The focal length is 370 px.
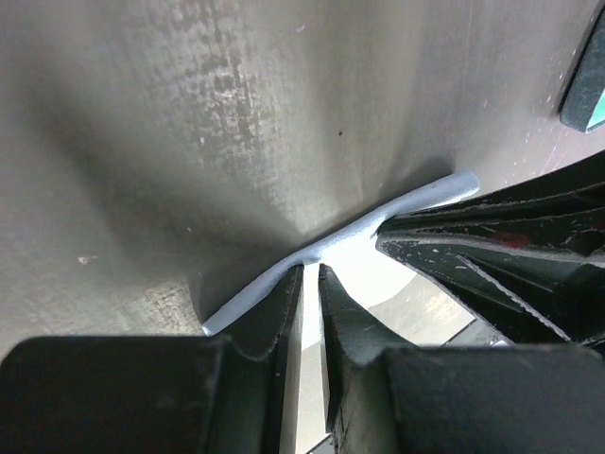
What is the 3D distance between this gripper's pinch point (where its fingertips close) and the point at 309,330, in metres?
0.04

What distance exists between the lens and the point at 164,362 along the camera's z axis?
3.3 centimetres

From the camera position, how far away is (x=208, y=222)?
4.43 inches

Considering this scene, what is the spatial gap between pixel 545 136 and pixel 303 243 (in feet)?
0.60

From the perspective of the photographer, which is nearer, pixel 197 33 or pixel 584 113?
pixel 197 33

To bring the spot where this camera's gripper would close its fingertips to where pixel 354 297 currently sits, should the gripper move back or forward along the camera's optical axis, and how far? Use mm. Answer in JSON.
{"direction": "forward", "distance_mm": 42}

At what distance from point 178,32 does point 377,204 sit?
0.344 ft

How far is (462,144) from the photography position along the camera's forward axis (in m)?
0.17

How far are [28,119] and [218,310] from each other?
0.09 m

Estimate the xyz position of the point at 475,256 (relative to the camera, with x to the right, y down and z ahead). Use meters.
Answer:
(0.065, 0.011, 0.141)

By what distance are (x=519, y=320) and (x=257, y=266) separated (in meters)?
0.11

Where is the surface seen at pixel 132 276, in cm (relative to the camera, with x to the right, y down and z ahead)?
(-5.1, 1.4, 10.7)

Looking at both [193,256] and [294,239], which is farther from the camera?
[294,239]

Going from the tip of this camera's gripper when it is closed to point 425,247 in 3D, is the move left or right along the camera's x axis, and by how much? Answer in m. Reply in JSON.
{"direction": "right", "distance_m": 0.047}

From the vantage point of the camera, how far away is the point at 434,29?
4.88 inches

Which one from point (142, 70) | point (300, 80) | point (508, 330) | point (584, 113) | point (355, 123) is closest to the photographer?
point (142, 70)

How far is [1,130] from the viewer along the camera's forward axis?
0.234 feet

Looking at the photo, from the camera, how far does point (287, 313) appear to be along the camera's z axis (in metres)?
0.10

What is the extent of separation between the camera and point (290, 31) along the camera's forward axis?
3.73 inches

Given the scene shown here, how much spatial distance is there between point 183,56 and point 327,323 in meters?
0.07

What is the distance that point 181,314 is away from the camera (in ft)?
0.42

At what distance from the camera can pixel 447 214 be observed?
5.69 inches

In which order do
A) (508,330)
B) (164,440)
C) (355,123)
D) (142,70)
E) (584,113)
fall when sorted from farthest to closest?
(584,113)
(508,330)
(355,123)
(142,70)
(164,440)

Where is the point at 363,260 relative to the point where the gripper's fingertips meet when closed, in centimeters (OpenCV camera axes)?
(2.5, -0.4, 2.4)

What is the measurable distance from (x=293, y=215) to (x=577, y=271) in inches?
3.86

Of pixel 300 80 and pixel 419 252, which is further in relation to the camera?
pixel 419 252

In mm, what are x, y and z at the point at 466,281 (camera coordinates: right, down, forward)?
(67, 23, 154)
